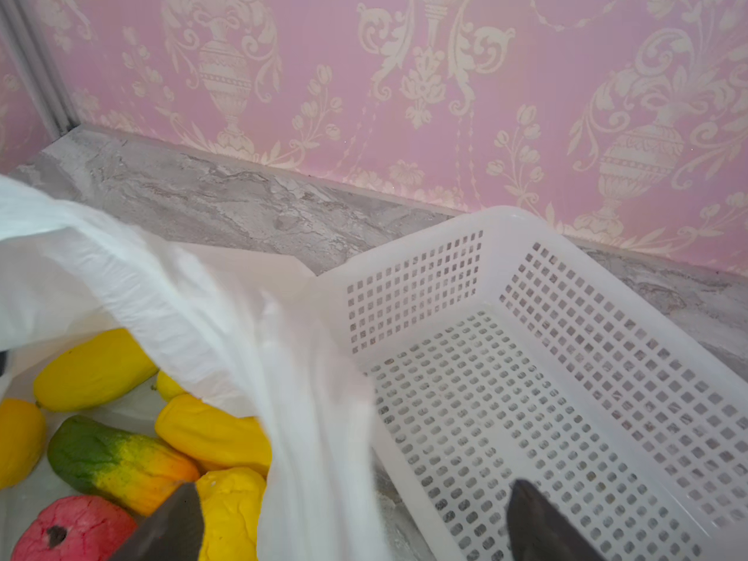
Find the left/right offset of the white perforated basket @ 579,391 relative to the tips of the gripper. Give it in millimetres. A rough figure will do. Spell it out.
two hundred twenty-nine millimetres right

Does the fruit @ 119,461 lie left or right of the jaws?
left

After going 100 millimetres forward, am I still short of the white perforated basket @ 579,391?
yes

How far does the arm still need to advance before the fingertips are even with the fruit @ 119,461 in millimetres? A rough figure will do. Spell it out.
one hundred forty-six millimetres

